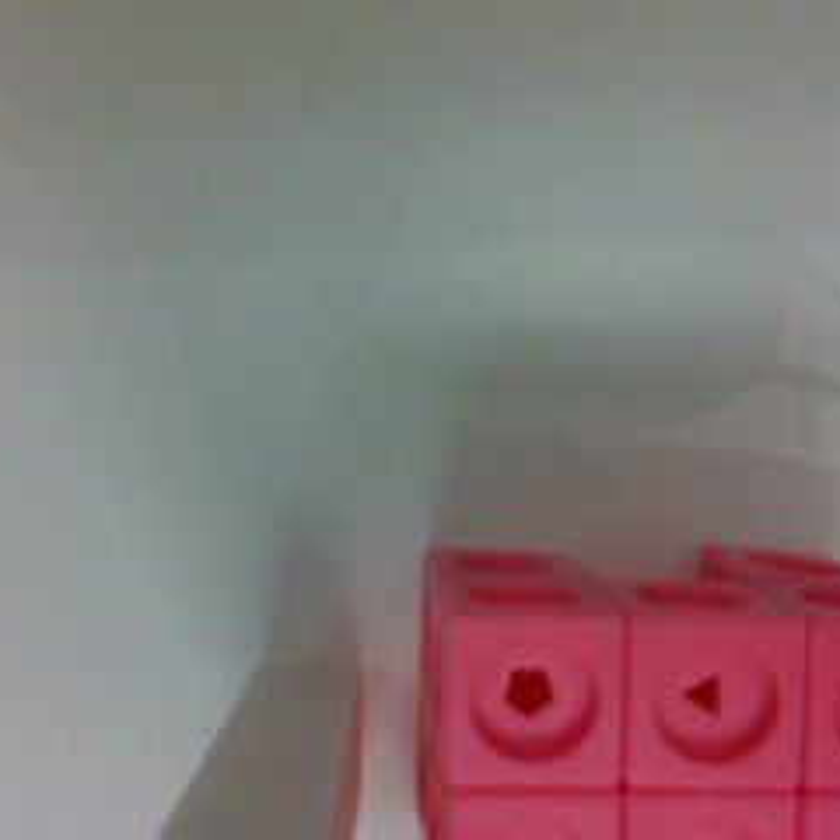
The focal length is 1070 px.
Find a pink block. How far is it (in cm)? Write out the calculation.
Location: (715, 652)
Opposite edges: (707, 582), (707, 785)
Size in pixels = 785 - 582 = 203 px
Actual size ~ 2.4 cm
Distance = focal length * actual size / size in pixels = 1070 * 2.4 / 203 = 12.7 cm
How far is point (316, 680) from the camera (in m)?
0.142
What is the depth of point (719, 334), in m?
0.150
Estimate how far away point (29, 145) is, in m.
0.143
